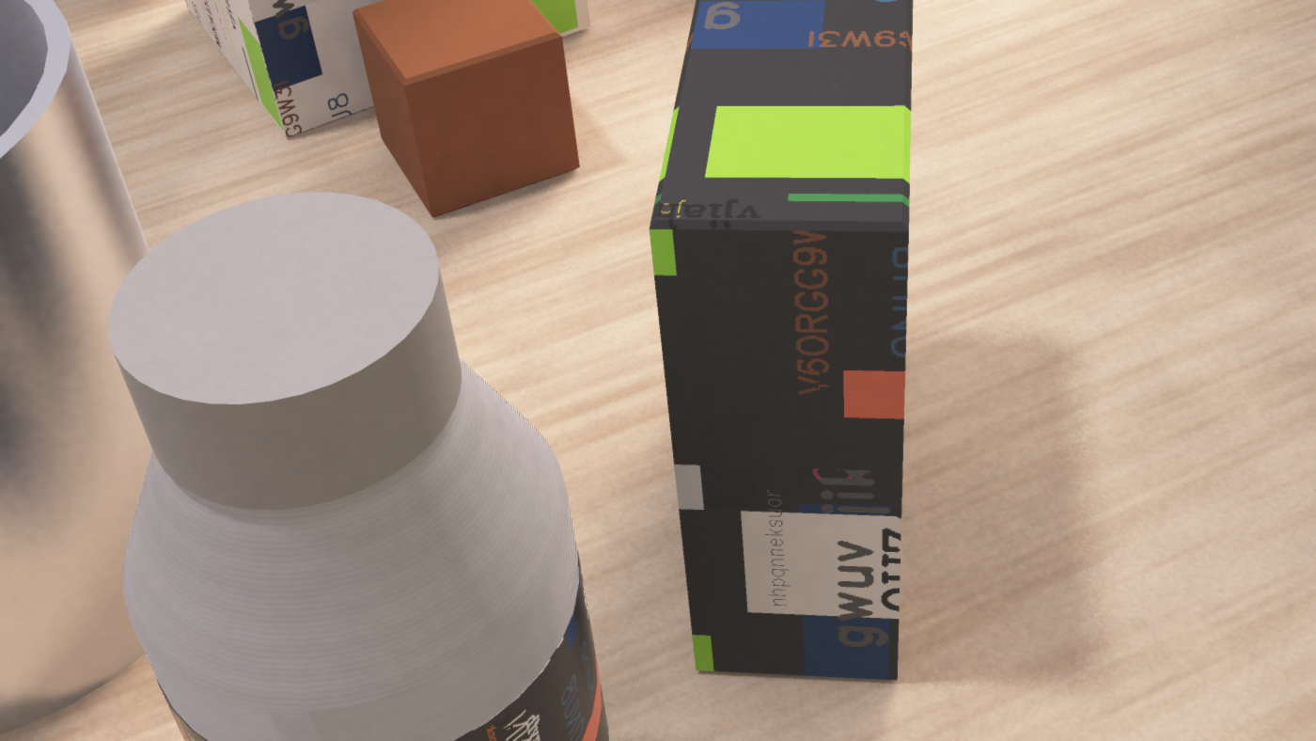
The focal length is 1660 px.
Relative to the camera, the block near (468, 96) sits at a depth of 31.6 cm.
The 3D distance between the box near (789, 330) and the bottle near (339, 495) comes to 6.6 cm.
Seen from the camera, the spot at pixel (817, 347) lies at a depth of 19.6 cm.
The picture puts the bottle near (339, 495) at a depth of 14.8 cm.
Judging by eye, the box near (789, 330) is 19.5 cm from the camera.
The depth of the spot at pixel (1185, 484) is 26.2 cm.
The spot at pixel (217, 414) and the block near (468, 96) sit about 18.5 cm from each other.
